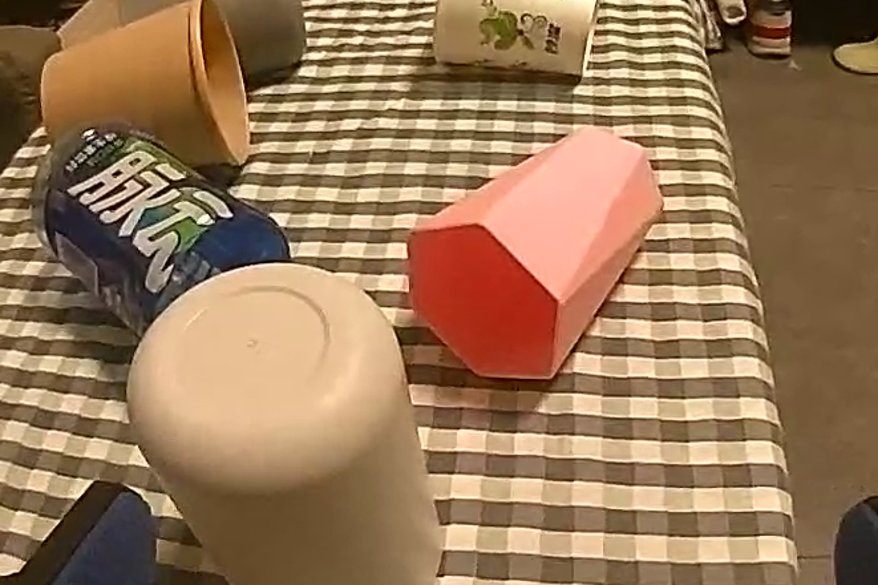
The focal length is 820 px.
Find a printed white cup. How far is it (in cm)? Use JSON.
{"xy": [514, 16], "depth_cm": 40.5}
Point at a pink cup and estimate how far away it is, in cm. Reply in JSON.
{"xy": [534, 255], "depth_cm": 25.6}
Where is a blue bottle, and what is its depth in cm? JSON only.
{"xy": [156, 229], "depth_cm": 26.5}
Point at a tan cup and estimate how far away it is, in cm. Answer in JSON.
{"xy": [149, 89], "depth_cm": 33.8}
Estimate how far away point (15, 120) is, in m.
0.71
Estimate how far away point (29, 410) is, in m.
0.28
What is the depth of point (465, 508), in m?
0.26
